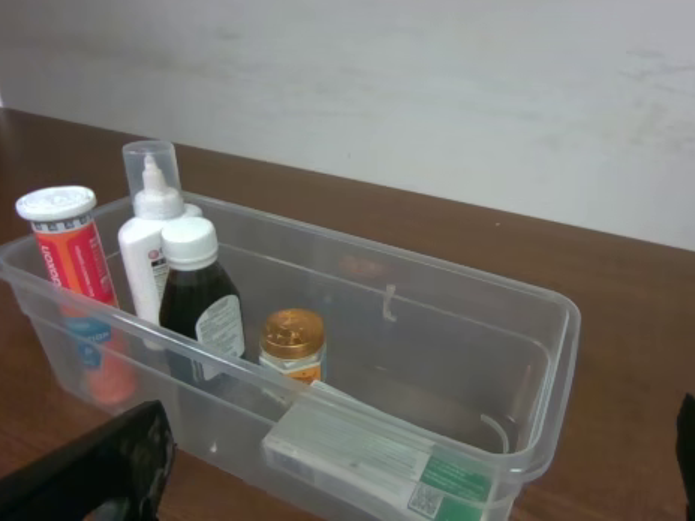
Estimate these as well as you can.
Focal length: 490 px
Would moving the gold lid a bit to the right, as the camera sees it, bring it sideways closer to the white bottle near [149, 154]? no
Counting items across the picture from one side, which side, right or left, should you count from for the gold lid to be counted after the white bottle near [149, 154]? left
After a horizontal flip (left swapped with right), which half of the image would the white cap near [189, 235] be in, left or right? right
